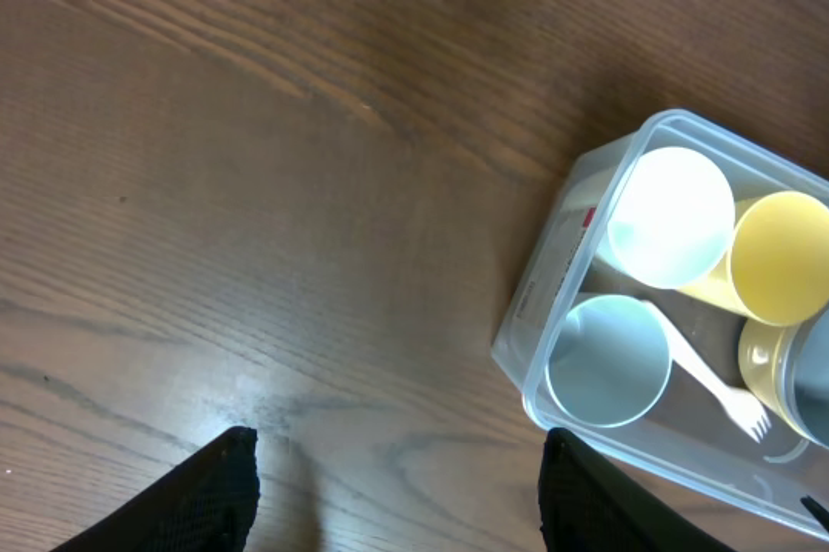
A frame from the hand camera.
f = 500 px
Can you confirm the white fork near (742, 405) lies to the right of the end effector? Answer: Yes.
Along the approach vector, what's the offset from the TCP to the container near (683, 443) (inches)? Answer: Around 8.8 inches.
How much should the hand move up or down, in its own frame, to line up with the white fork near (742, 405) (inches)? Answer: Down: 7.3 inches.
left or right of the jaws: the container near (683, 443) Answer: Right.
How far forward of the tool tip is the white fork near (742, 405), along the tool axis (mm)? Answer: Around 232 millimeters.
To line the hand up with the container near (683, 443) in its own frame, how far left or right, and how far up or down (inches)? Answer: Right: 9.1 inches and down: 8.5 inches.
